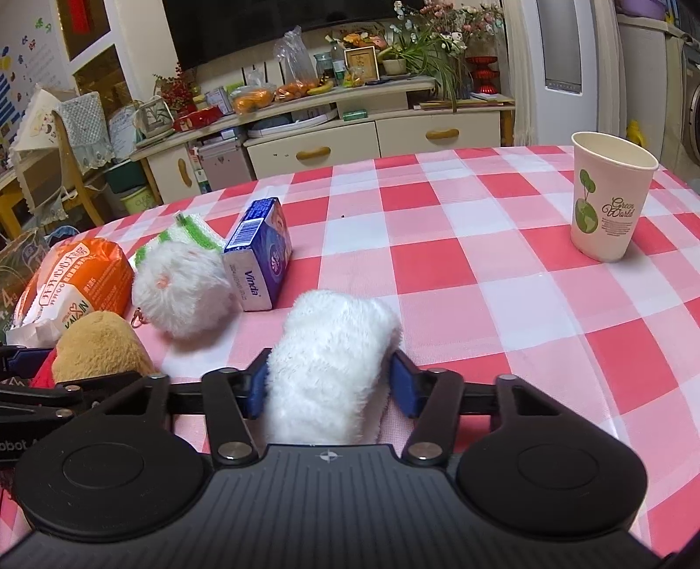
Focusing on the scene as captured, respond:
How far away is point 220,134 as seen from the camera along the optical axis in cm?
122.0

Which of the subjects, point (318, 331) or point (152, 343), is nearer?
point (318, 331)

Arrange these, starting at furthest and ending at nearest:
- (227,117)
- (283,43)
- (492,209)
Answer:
(227,117), (283,43), (492,209)

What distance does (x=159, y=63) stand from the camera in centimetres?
122.1

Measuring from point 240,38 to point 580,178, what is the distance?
1513 mm

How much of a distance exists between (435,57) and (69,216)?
6.529 feet

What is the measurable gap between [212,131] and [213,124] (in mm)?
31

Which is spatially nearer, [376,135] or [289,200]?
[289,200]

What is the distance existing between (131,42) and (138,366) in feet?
6.145

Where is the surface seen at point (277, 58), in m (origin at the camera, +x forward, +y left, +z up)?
(1.165, 0.234, 0.935)

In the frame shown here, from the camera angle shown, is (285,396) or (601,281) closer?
(285,396)

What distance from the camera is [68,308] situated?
175mm

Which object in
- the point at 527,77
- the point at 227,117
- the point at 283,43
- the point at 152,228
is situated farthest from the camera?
the point at 227,117

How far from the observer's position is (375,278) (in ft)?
0.700

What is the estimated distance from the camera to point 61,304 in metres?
0.169

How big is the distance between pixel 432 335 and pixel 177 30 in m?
1.702

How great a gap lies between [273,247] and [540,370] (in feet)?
0.586

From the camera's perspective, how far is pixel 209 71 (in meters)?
1.270

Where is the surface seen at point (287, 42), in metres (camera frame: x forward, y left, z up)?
(1.036, 0.176, 0.919)

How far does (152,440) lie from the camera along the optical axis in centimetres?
5.2

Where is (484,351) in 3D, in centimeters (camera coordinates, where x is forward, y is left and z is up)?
(15.1, -7.8, -3.9)

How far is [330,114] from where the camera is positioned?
3.888 feet

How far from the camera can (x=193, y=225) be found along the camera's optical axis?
0.298 metres
